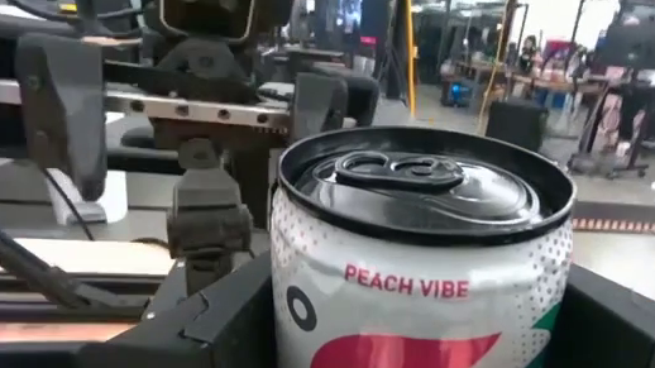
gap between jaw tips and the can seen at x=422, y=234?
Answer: ~2.0 in
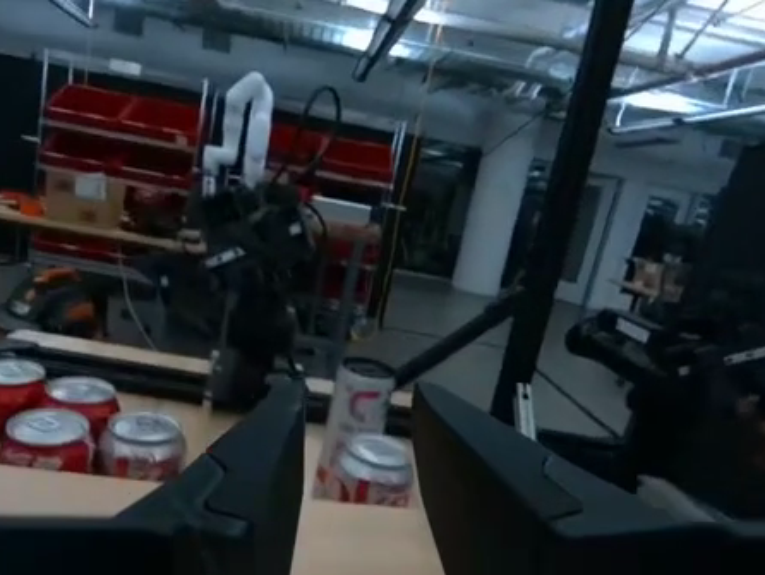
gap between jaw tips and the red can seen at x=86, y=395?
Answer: ~15.8 in
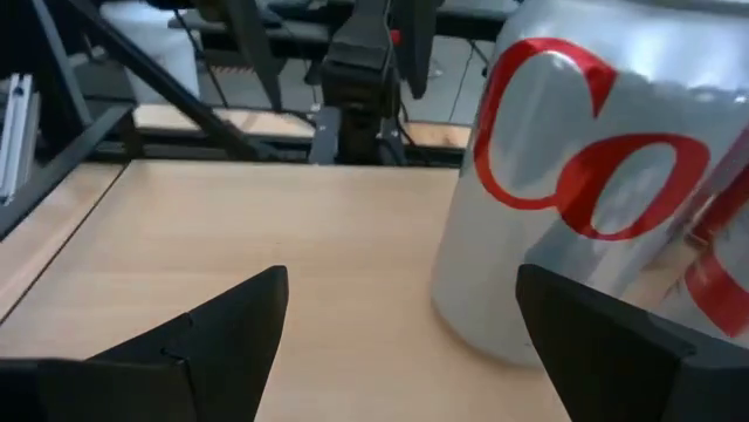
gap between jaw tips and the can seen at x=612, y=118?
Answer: ~2.5 in
